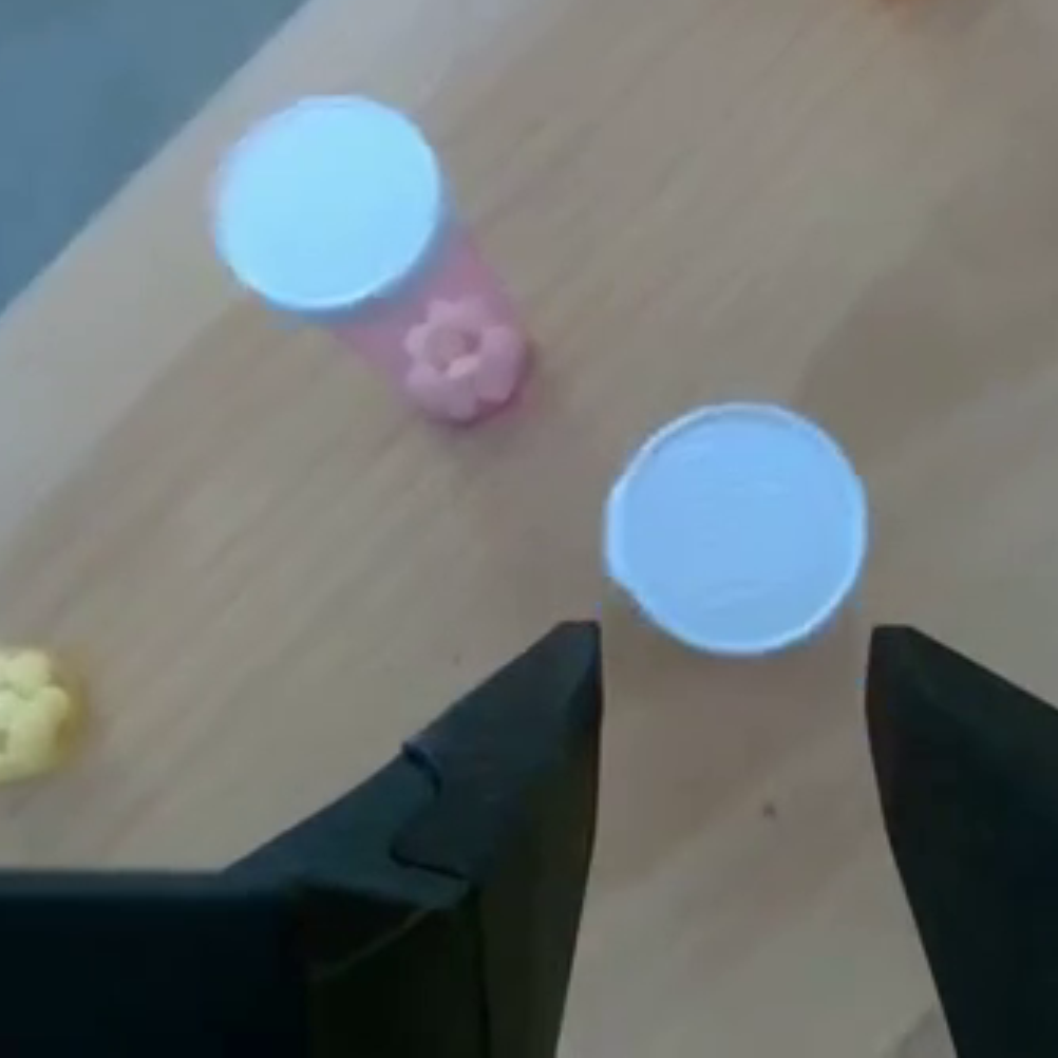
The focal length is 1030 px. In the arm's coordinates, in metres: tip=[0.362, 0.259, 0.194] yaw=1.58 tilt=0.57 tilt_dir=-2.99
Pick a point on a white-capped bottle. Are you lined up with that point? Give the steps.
White-capped bottle: pixel (736, 527)
Spot straight below the gripper: (754, 675)
Error right in the image ≈ -0.001 m
Error up in the image ≈ 0.014 m
Image right, in the arm's axes = (cos(yaw), sin(yaw)) = (cos(1.58), sin(1.58)) = (-0.009, 1.000)
Image up, in the arm's axes = (-sin(yaw), cos(yaw)) = (-1.000, -0.009)
Move = error right · image right + error up · image up = -0.001 · (-0.009, 1.000) + 0.014 · (-1.000, -0.009) = (-0.014, -0.001) m
Target = tip + move = (0.362, 0.259) + (-0.014, -0.001) = (0.348, 0.258) m
Length of the move = √((-0.014)² + (-0.001)²) = 0.014 m
Lined up (within 0.02 m)? 0.014 < 0.02, so yes
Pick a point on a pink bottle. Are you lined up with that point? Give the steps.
Pink bottle: pixel (375, 251)
Spot straight below the gripper: (754, 675)
Error right in the image ≈ -0.041 m
Error up in the image ≈ 0.045 m
Image right, in the arm's axes = (cos(yaw), sin(yaw)) = (cos(1.58), sin(1.58)) = (-0.009, 1.000)
Image up, in the arm's axes = (-sin(yaw), cos(yaw)) = (-1.000, -0.009)
Move = error right · image right + error up · image up = -0.041 · (-0.009, 1.000) + 0.045 · (-1.000, -0.009) = (-0.045, -0.041) m
Target = tip + move = (0.362, 0.259) + (-0.045, -0.041) = (0.317, 0.218) m
Length of the move = √((-0.045)² + (-0.041)²) = 0.061 m
Lined up (within 0.02 m)? 0.061 ≥ 0.02, so no
